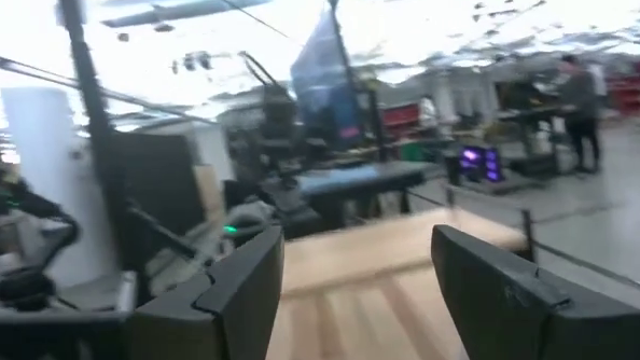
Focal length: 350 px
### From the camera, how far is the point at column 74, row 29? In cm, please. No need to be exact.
About 68 cm from the camera.

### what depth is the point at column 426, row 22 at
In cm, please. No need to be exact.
The point at column 426, row 22 sits about 452 cm away.

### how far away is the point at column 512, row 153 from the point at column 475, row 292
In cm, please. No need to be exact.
Approximately 514 cm.

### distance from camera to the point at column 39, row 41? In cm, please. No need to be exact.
Estimated at 338 cm.

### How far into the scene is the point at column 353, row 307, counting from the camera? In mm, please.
Roughly 610 mm.

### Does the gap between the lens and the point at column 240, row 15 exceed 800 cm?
No.

